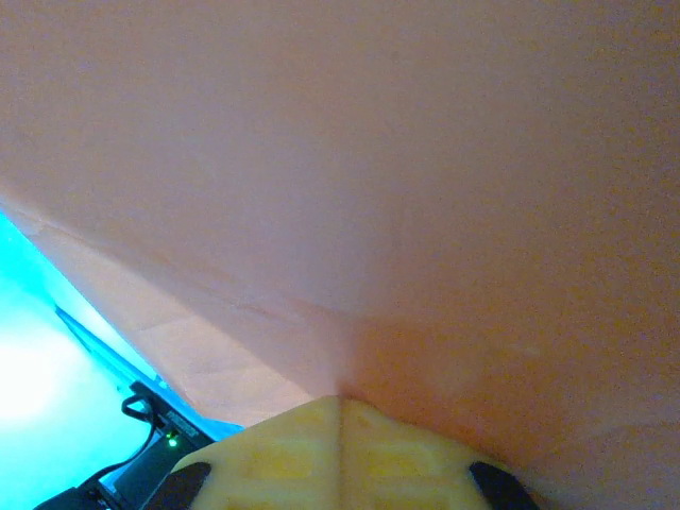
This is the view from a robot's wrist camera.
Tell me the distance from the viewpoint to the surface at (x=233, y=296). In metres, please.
0.111 m.
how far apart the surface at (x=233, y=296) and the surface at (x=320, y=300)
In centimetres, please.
3.4 cm.
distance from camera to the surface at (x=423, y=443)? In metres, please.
0.070 m.
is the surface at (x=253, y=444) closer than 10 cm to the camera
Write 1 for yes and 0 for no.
1
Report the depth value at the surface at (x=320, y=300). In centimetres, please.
8.8 cm.
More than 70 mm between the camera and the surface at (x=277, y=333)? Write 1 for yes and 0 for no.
1
